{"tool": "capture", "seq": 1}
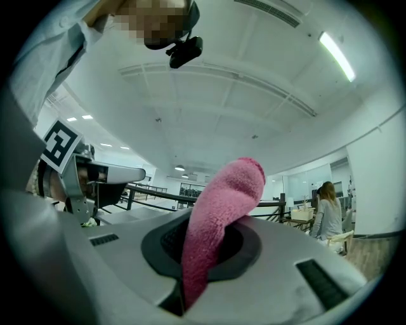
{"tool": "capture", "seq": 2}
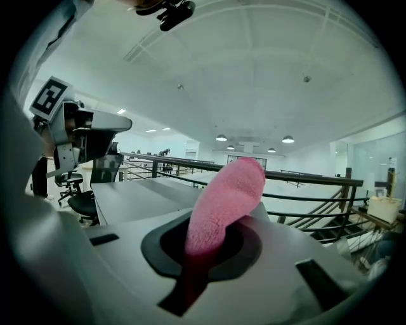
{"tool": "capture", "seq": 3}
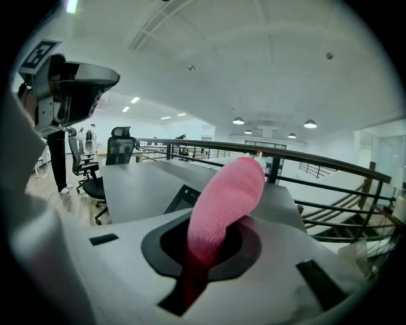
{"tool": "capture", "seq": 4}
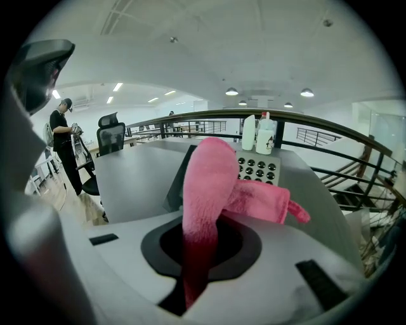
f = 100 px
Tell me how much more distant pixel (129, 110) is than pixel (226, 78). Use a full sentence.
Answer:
Relative to the camera, pixel (129, 110) is deeper than pixel (226, 78) by 1.58 m.
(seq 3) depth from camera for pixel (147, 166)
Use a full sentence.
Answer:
The distance between the lens and pixel (147, 166) is 0.76 m.
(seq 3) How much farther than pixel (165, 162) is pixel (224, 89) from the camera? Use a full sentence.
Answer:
The depth of pixel (224, 89) minus the depth of pixel (165, 162) comes out to 2.33 m.
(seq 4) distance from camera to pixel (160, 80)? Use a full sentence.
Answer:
Pixel (160, 80) has a depth from the camera of 2.37 m.
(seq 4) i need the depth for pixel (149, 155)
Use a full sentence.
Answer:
The depth of pixel (149, 155) is 0.51 m.
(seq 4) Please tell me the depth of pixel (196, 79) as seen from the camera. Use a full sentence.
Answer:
Pixel (196, 79) sits 3.33 m from the camera.
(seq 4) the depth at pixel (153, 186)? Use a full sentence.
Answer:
Looking through the camera, pixel (153, 186) is about 0.26 m away.
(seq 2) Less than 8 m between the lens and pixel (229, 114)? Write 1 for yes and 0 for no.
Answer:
1
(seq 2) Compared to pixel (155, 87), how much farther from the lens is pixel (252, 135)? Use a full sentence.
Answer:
Pixel (252, 135) sits deeper in the scene than pixel (155, 87), by 3.61 m.
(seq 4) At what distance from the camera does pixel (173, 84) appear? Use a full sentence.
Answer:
The distance between the lens and pixel (173, 84) is 2.79 m.
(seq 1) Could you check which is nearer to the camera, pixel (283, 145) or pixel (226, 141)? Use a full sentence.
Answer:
Looking at pixel (283, 145) and pixel (226, 141), the camera sits closer to pixel (283, 145).
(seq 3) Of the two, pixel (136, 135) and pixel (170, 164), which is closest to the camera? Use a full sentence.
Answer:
Depth-wise, of pixel (136, 135) and pixel (170, 164), the nearer is pixel (170, 164).
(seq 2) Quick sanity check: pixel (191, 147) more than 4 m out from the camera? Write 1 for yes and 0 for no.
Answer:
1
